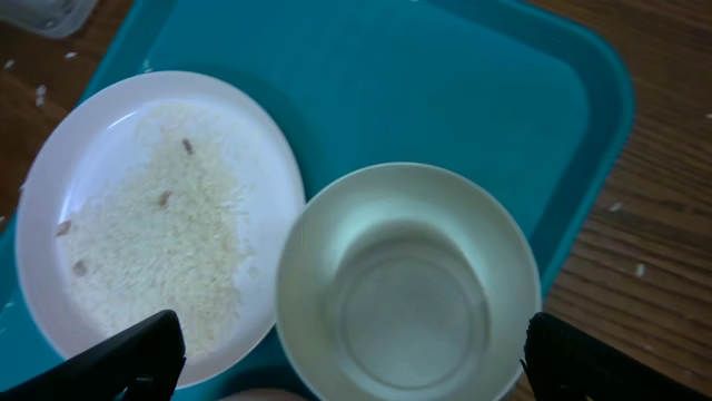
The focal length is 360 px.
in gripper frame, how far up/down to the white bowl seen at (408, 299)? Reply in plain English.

It's 6.4 centimeters down in the gripper's frame.

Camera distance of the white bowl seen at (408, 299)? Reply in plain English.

Depth: 20.2 centimeters.

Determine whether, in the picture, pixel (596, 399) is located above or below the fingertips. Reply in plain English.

In the picture, pixel (596, 399) is below the fingertips.

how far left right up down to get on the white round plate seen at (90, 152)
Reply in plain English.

It needs 17.5 centimeters left and 0.1 centimeters up.

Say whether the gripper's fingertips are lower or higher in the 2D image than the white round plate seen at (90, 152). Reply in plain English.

The gripper's fingertips are lower in the 2D image.

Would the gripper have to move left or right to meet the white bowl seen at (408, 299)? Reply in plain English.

I'd say right.

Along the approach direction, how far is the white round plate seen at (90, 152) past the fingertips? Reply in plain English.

15.6 centimeters forward.

